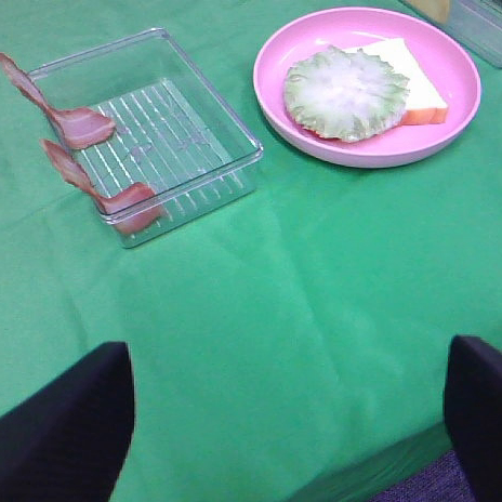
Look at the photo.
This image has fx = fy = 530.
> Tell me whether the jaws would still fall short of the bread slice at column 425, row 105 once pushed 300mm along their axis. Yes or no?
Yes
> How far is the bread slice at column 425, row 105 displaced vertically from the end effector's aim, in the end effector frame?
Target offset 11mm up.
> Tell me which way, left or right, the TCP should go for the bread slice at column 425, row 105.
The bread slice at column 425, row 105? right.
